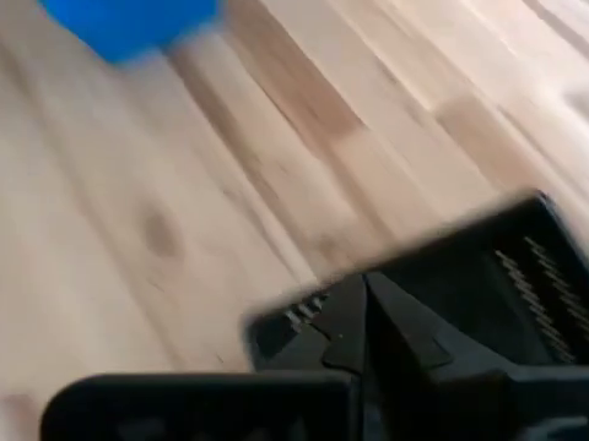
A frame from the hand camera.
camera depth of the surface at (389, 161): 27 cm
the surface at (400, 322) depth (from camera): 7 cm
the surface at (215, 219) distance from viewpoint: 26 cm
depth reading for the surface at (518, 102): 28 cm
